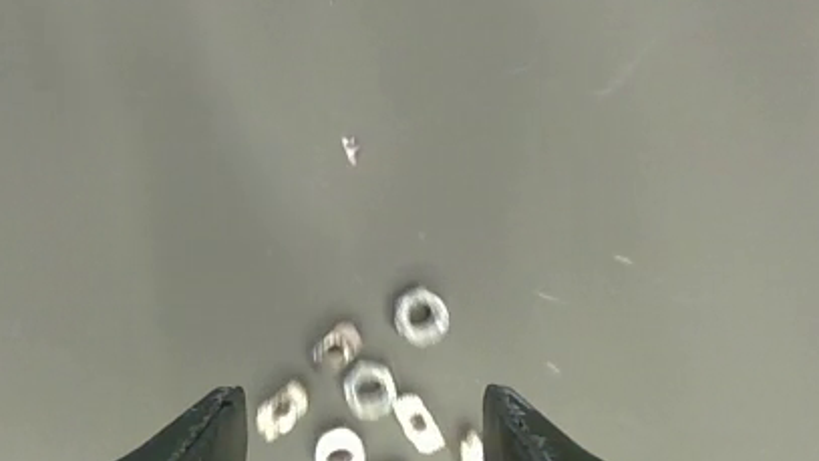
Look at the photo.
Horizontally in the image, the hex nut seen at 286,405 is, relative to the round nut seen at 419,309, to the left.
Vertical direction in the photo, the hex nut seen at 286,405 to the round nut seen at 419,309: up.
